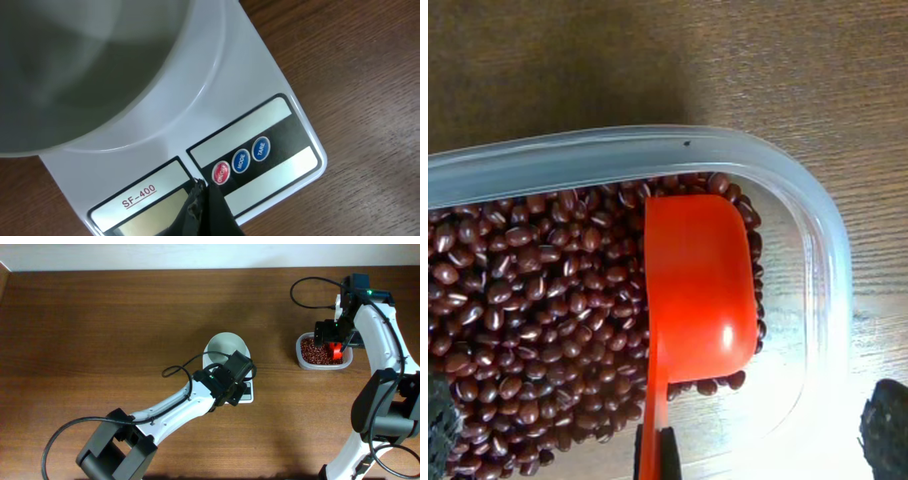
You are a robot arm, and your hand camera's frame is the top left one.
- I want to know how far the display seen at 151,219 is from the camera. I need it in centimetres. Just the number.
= 13.3
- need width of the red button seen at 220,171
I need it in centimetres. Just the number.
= 1.1
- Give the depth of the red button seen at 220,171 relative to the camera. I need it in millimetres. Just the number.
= 132
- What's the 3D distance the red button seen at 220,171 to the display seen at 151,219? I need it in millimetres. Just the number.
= 54
